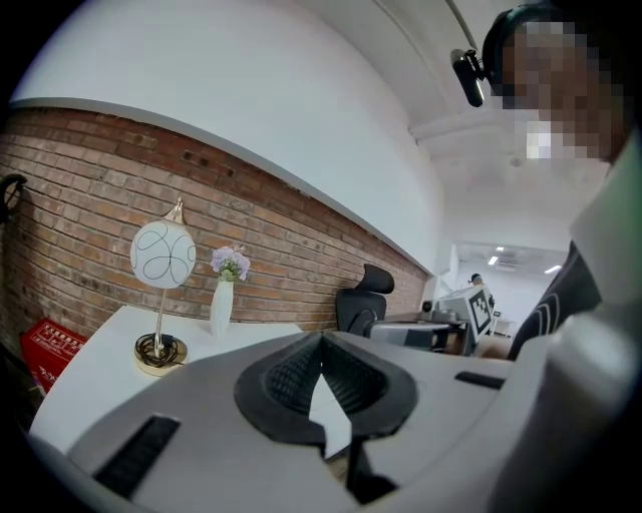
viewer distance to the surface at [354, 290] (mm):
968
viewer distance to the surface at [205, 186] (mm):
487
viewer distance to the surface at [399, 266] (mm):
1564
